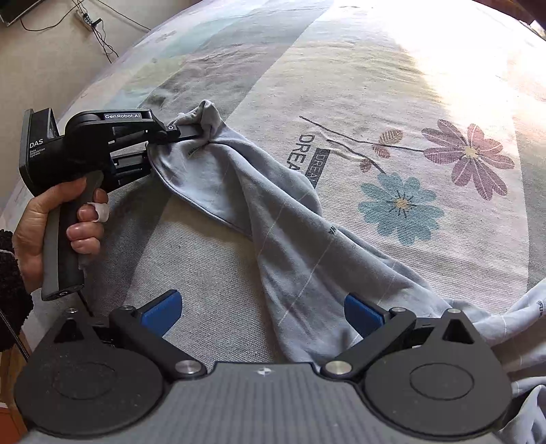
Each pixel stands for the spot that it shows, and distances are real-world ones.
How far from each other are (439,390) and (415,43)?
1.604 feet

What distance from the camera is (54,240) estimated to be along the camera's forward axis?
17.4cm

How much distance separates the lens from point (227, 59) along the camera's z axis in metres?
0.373

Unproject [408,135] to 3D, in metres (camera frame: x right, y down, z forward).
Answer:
(0.146, -0.104, 0.217)

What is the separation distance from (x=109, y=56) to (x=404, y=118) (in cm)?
183.5

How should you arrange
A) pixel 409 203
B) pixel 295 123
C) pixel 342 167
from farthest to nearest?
pixel 295 123, pixel 342 167, pixel 409 203

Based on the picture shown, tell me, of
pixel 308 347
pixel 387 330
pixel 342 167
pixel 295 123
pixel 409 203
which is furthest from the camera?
pixel 295 123

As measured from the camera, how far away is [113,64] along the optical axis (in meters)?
0.692

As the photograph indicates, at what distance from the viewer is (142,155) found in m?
0.256

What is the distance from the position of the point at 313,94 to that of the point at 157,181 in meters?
0.213

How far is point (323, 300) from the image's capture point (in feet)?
0.560

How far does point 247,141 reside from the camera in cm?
24.5

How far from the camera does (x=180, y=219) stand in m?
0.239

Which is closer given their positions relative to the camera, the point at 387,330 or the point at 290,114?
the point at 387,330

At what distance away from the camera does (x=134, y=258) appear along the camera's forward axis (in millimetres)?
236

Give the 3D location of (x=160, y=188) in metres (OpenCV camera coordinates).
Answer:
(-0.119, -0.055, 0.265)

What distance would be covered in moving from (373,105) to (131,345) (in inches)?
11.95

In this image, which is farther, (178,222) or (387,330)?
(178,222)

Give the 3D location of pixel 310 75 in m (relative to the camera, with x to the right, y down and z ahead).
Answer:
(0.059, -0.217, 0.290)

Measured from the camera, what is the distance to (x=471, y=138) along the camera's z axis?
194 mm

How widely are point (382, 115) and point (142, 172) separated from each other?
280mm

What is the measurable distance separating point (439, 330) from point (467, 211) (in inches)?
6.50

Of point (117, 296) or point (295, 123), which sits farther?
point (295, 123)
